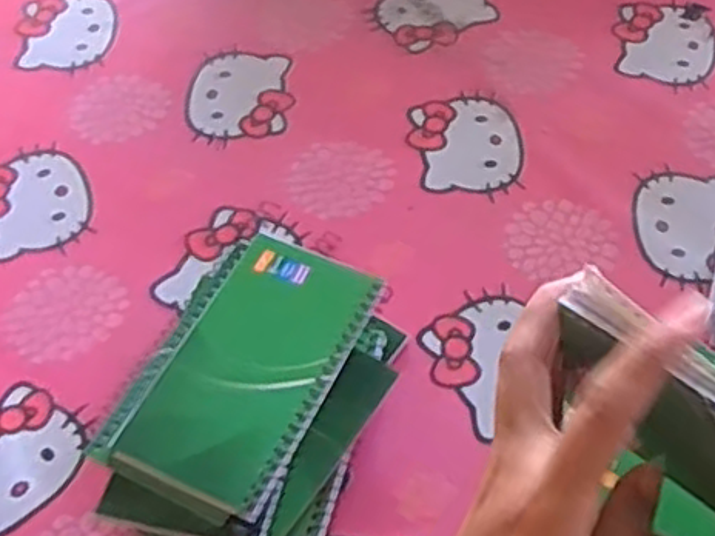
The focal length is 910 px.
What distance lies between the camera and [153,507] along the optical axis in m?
0.466

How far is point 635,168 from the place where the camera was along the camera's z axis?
0.556 metres

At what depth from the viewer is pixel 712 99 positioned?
57.8 cm

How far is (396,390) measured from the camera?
1.661 feet

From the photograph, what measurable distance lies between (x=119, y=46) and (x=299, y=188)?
0.204 metres

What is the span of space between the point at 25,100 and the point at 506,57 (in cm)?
33.5

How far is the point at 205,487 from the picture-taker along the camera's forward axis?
456 millimetres

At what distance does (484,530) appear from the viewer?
300mm

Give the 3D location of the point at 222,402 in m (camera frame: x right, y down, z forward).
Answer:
(-0.062, 0.063, 0.475)

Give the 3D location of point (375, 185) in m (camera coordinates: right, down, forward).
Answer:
(0.014, -0.054, 0.583)

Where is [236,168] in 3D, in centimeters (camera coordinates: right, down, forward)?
(-7.4, -6.6, 60.5)

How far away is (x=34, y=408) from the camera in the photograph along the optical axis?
1.769 ft

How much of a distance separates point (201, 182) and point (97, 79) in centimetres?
13.6

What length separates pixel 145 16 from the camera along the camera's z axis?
27.58 inches

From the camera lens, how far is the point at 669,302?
505 millimetres

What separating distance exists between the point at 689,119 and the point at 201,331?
332 mm
